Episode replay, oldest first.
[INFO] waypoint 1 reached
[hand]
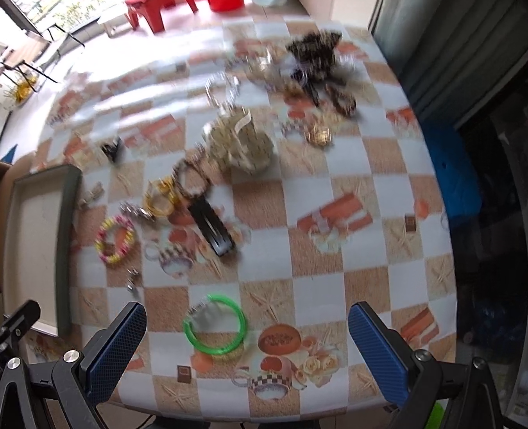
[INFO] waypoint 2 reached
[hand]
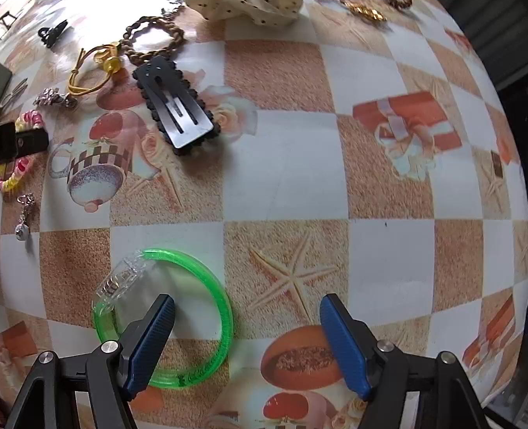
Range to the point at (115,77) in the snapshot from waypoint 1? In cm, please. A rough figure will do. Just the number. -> 38
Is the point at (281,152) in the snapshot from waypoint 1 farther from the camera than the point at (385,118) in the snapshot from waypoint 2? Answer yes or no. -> Yes
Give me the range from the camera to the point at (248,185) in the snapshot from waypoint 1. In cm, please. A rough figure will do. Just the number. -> 32
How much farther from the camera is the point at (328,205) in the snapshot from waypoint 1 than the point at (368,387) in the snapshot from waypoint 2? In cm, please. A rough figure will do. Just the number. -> 26
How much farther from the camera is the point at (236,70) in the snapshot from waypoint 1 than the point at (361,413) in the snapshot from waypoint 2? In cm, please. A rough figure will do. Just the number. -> 26
